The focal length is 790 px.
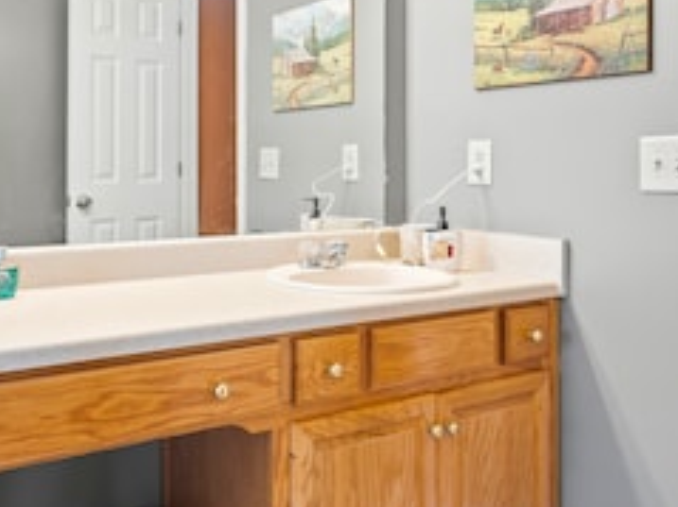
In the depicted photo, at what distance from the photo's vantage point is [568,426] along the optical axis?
2.19 metres

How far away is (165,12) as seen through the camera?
1928mm

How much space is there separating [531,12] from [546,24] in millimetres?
55

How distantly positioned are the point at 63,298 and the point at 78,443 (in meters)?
0.41

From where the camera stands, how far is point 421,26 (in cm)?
241

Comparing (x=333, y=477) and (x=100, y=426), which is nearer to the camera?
(x=100, y=426)

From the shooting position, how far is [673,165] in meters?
1.88

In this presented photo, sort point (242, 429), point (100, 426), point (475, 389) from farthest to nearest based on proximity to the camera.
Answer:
point (475, 389) > point (242, 429) > point (100, 426)

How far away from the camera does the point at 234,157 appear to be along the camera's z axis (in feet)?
6.99

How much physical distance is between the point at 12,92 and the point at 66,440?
0.83 m

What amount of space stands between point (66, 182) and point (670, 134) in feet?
4.56

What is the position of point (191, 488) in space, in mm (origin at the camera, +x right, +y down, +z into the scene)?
(-369, 559, 1959)

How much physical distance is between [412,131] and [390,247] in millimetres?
370

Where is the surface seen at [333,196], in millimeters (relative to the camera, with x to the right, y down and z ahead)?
(-29, -175, 2330)

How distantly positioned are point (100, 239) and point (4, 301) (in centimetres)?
32

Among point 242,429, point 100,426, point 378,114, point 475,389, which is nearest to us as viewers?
point 100,426

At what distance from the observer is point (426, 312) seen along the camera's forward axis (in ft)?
5.98

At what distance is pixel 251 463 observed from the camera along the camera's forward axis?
1.70 m

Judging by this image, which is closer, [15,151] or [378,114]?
[15,151]

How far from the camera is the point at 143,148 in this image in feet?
6.31

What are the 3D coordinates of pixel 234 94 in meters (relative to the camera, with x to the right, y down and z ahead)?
(-0.29, -0.44, 2.11)

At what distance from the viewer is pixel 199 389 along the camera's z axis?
4.90 feet

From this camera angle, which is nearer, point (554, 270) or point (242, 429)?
point (242, 429)
